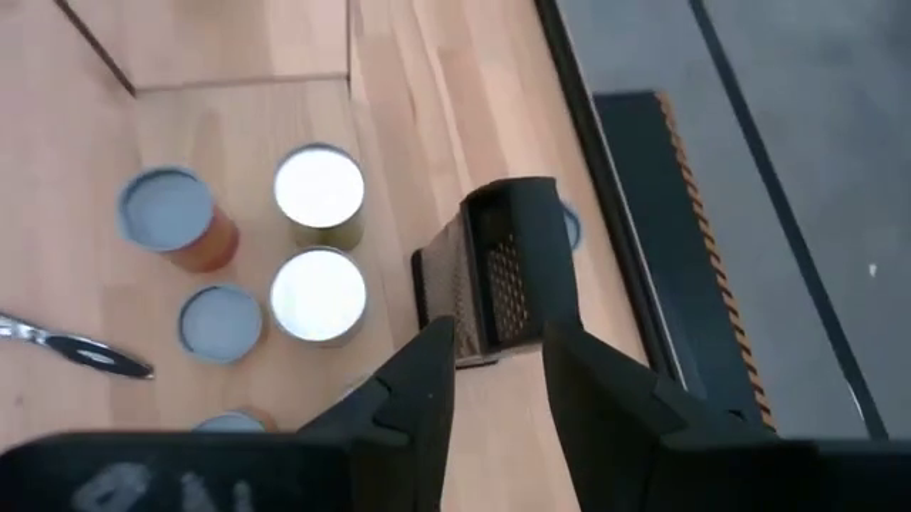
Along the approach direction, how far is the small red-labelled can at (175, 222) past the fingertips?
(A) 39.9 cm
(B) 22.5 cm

B

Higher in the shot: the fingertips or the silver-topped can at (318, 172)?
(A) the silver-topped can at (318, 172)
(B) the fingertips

A

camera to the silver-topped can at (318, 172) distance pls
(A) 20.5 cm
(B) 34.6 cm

B

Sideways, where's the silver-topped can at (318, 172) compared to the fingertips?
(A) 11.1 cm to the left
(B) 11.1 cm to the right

A

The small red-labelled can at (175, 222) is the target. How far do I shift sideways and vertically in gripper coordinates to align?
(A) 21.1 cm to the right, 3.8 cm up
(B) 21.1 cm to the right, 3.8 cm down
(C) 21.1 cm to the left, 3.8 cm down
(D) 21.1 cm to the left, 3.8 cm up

C

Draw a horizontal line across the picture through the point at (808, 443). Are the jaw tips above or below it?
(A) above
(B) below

A

